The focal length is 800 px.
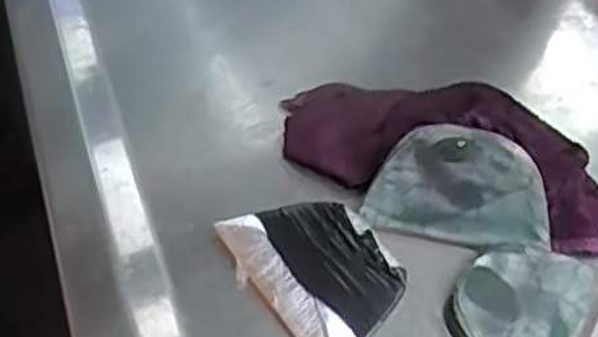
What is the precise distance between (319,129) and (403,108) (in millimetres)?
45

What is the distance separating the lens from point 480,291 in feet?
1.140

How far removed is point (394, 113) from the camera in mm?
409

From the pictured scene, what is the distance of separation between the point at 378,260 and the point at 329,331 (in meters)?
0.041

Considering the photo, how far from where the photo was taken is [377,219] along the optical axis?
0.379 m

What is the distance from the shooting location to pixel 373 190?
14.95 inches

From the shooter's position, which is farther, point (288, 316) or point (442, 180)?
point (442, 180)

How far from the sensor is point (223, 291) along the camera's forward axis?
1.158 feet

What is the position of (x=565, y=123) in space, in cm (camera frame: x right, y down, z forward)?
(14.7, -2.4, 44.0)

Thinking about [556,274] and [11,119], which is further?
[11,119]

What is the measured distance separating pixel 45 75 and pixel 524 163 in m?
0.397

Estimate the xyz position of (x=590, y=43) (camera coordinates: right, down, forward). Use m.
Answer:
(0.180, -0.077, 0.495)

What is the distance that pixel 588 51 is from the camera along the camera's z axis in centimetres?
48.9

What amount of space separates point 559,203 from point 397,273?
86 millimetres

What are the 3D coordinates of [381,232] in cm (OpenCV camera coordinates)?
(3.8, 3.0, 37.5)

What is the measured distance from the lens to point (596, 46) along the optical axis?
49.4 centimetres

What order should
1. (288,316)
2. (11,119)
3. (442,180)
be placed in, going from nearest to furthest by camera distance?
(288,316)
(442,180)
(11,119)

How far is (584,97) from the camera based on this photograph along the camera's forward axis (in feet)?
1.505

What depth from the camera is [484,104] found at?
409 mm

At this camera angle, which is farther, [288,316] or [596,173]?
[596,173]

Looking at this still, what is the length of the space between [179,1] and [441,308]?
0.377 meters

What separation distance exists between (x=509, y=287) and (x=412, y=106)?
0.109 meters

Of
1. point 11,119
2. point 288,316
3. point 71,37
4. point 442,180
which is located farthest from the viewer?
point 11,119
